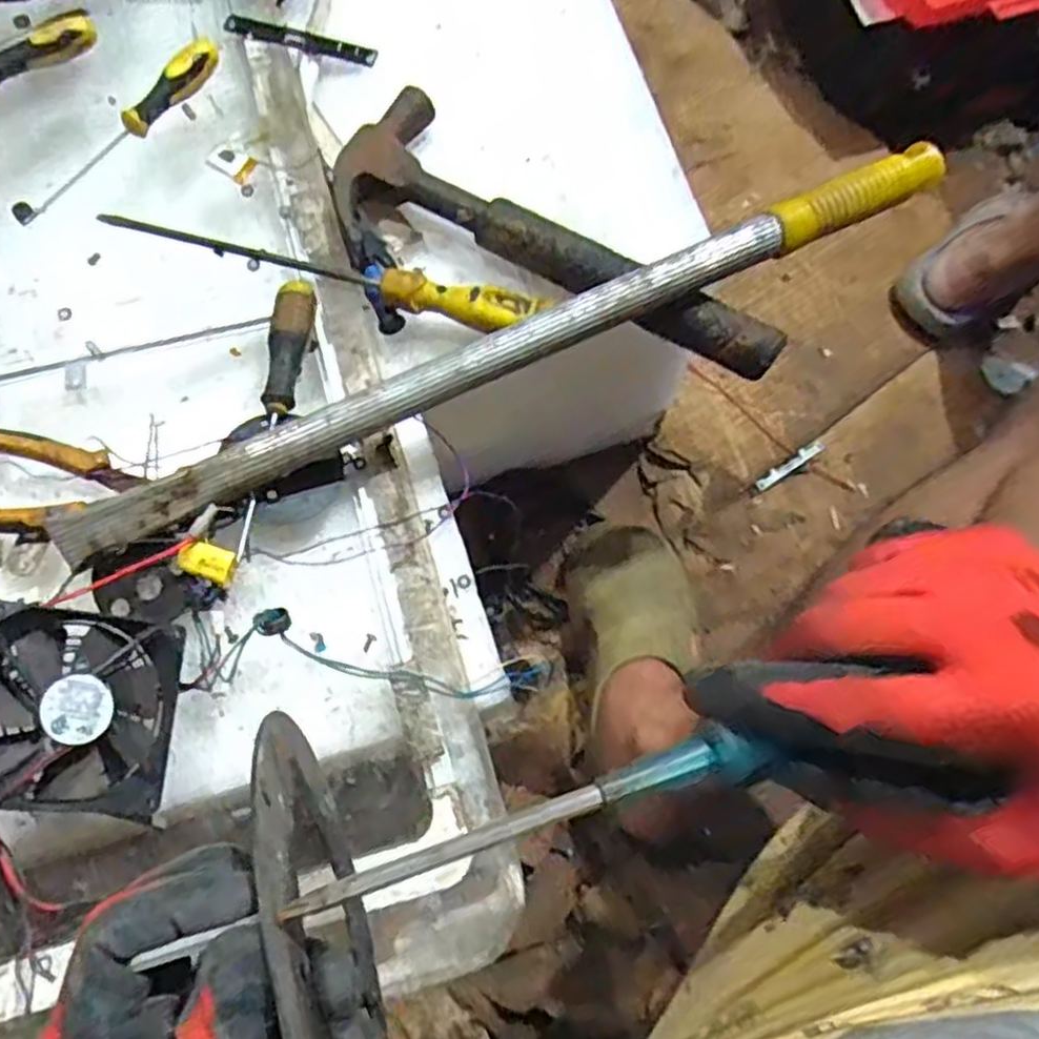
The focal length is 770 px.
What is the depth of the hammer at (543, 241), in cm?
49.0
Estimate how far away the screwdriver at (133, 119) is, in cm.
52.3
